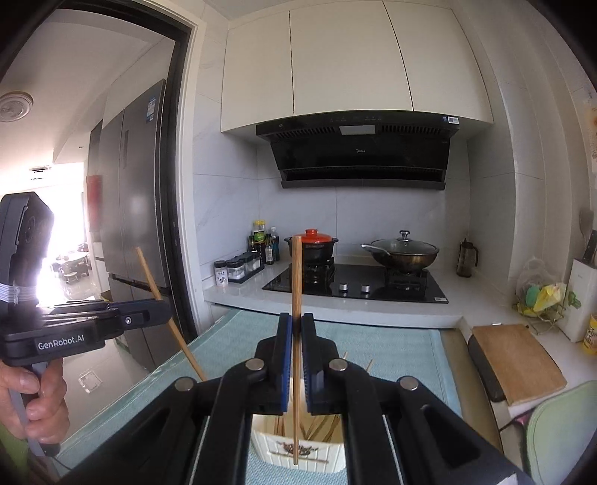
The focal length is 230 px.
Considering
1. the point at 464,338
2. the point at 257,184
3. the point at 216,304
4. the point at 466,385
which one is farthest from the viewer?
the point at 257,184

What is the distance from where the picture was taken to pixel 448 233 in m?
1.057

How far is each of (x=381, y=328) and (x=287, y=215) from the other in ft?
2.898

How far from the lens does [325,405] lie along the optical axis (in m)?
0.065

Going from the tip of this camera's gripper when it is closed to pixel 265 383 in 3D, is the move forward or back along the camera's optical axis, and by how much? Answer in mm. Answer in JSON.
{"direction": "back", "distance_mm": 56}

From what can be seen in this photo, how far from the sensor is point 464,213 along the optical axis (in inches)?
39.21

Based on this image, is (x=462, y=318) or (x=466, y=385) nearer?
(x=466, y=385)

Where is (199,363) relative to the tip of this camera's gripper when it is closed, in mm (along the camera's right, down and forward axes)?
(-273, 263, 433)

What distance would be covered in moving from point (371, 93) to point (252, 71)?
1.917ft

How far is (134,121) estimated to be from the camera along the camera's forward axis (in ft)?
2.763

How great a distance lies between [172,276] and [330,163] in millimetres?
915

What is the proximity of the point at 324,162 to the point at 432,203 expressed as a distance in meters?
0.625

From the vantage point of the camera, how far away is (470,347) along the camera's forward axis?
0.480 m

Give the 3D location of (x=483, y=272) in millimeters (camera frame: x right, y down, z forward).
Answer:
(887, 67, 812)

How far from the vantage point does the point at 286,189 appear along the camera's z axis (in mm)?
1318

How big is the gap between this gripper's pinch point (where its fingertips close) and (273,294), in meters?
0.780

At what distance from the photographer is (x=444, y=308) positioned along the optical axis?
67.6 centimetres

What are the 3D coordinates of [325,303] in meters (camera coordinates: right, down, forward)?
(0.110, 0.161, 0.800)

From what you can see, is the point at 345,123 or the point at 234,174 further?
the point at 234,174

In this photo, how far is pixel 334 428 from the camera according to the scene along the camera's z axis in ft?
1.001

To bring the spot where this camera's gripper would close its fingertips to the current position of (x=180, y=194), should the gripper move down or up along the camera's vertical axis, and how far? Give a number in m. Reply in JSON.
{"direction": "up", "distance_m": 0.286}

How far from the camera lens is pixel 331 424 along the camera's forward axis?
0.312m

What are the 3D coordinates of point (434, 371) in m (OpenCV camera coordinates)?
(0.369, 0.299, 0.471)

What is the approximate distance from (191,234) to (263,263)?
0.528 metres

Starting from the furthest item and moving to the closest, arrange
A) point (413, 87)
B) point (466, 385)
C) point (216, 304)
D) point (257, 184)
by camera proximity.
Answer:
point (257, 184) > point (216, 304) > point (413, 87) > point (466, 385)

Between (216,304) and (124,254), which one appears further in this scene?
(124,254)

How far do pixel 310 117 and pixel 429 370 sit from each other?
990 millimetres
